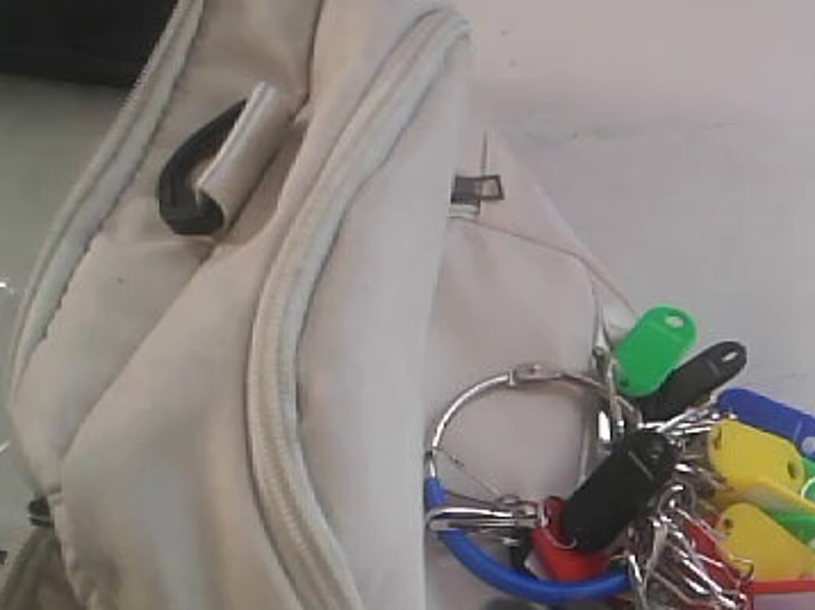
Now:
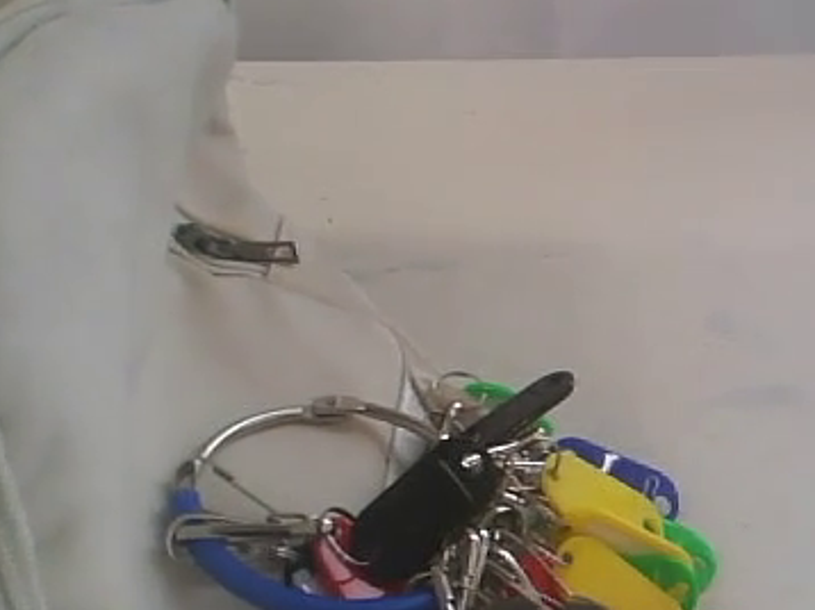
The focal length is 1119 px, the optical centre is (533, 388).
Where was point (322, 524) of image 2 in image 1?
[537, 512]
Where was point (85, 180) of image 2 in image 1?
[393, 357]
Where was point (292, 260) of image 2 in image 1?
[498, 196]
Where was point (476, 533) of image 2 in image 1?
[658, 520]
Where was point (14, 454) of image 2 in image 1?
[366, 605]
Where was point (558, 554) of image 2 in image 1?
[720, 521]
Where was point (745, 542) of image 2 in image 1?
out of view
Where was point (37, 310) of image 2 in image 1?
[375, 496]
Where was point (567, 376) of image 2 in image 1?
[736, 348]
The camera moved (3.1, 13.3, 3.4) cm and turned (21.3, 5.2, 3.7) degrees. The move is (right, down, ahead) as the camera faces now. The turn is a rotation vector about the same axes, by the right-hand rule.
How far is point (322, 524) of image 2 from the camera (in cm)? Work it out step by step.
Same point in image 1: (537, 512)
Lens distortion: small
Without the rotation = (537, 512) rotated by (-21.3, -5.2, -3.7) degrees = (452, 978)
Parallax in y = 978 - 524 = 454 px
Pixels from centre = 978 - 388 = 590 px
Depth = (focal length × move down - pixels from centre × move ahead) / parallax = (1119 × 13.3 - 590 × 3.4) / 454 = (14882.7 - 2006) / 454 = 12876.7 / 454 = 28.4 cm
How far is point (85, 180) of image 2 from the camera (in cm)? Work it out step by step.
Same point in image 1: (393, 357)
Lens distortion: small
Without the rotation = (393, 357) rotated by (-21.3, -5.2, -3.7) degrees = (287, 806)
Parallax in y = 806 - 180 = 626 px
Pixels from centre = 806 - 388 = 418 px
Depth = (focal length × move down - pixels from centre × move ahead) / parallax = (1119 × 13.3 - 418 × 3.4) / 626 = (14882.7 - 1421.2) / 626 = 13461.5 / 626 = 21.5 cm
